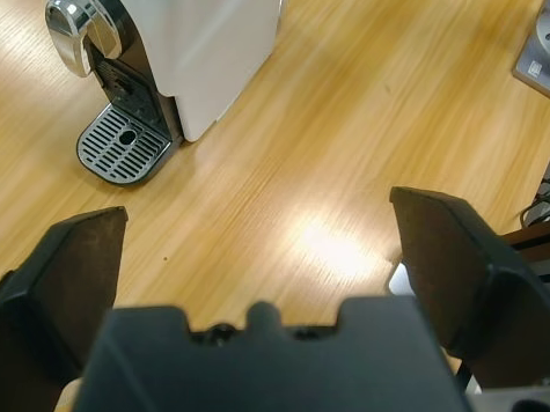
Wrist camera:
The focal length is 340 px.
### What distance separates the spot at (281, 274) from the camera?
1) 0.808 m
2) 1.757 m
3) 3.820 m
4) 0.371 m
4)

### Is the spot at (528, 195) nearer the camera than the spot at (37, 147) is?
1) Yes
2) No
2)

### Estimate the camera's range to the spot at (79, 155).
1) 0.075 m
2) 0.163 m
3) 0.356 m
4) 0.034 m
3)

### Please report the distance between the lens and the spot at (360, 402).
1) 0.011 m
2) 0.006 m
3) 0.043 m
4) 0.022 m
3)

### distance camera the spot at (353, 235)
1) 1.721 m
2) 0.398 m
3) 0.828 m
4) 3.579 m
2)

### Where along the depth axis is the spot at (461, 256), counting from the camera?
1) 0.170 m
2) 0.022 m
3) 0.043 m
4) 0.086 m
4)

